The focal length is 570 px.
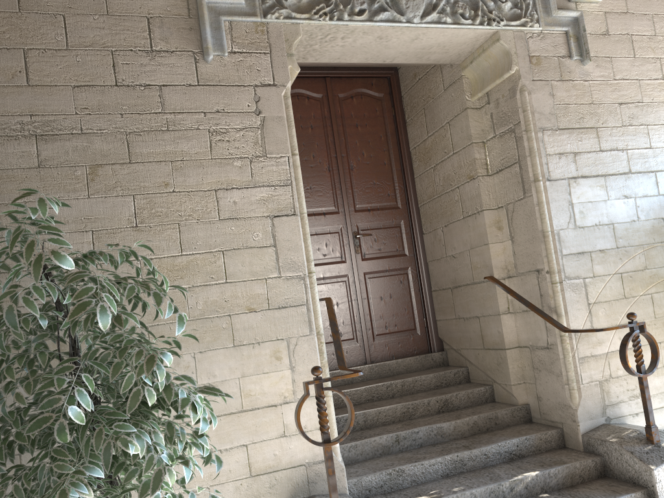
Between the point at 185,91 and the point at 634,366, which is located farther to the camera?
the point at 634,366

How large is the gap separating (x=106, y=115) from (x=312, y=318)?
3.98 feet

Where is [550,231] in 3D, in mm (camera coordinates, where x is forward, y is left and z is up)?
(3012, -1144, 230)

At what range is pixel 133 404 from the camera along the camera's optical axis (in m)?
1.49

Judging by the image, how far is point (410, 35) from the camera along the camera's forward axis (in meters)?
2.96

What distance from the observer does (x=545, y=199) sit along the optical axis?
303cm

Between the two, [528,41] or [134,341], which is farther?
[528,41]

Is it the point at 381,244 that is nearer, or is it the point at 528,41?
the point at 528,41

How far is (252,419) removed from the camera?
2.43 meters

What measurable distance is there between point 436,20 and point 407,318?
193 cm

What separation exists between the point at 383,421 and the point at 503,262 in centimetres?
115

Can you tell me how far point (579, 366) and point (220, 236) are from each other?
1935 millimetres

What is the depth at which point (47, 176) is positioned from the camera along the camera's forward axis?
89.8 inches

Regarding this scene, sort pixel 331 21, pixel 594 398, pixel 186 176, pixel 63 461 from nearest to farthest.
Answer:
pixel 63 461 → pixel 186 176 → pixel 331 21 → pixel 594 398

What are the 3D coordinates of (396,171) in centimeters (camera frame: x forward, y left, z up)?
(410, -46, 74)

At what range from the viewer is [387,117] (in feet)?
13.5

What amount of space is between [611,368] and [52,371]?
8.78 ft

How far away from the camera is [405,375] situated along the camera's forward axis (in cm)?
375

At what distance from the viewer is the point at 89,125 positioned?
7.71 feet

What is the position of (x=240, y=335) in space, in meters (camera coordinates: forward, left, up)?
(2.45, 0.39, -0.25)

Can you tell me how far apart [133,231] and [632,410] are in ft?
8.72

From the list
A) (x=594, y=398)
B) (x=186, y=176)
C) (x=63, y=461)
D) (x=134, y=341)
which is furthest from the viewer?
(x=594, y=398)

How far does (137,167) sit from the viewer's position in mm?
2391
